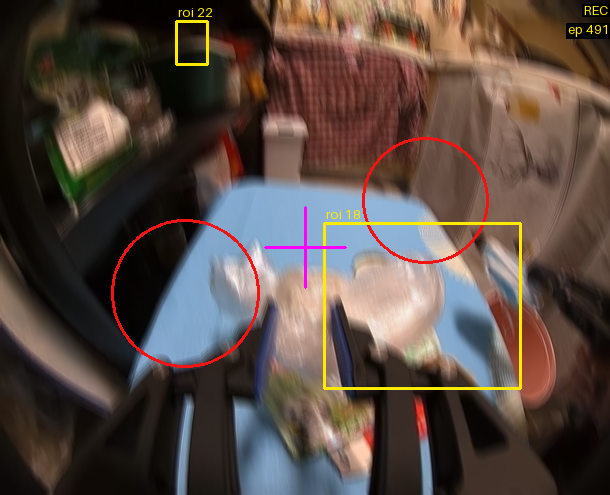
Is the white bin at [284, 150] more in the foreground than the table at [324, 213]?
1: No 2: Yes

1: No

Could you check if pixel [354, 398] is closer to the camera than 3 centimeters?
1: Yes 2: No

2: No

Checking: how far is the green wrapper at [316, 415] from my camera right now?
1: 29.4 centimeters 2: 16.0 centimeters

2: 16.0 centimeters

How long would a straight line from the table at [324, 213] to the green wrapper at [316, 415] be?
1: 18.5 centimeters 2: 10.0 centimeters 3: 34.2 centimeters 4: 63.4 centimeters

3: 34.2 centimeters

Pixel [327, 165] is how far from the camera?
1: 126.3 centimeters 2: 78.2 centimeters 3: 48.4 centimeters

1: 126.3 centimeters

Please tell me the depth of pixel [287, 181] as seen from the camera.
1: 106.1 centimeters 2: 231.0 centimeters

1: 106.1 centimeters

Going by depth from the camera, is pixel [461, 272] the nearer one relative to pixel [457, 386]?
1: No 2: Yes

1: No

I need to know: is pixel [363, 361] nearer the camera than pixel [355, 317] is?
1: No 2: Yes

2: Yes

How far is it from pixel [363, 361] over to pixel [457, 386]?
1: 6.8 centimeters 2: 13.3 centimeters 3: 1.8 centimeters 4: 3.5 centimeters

4: 3.5 centimeters

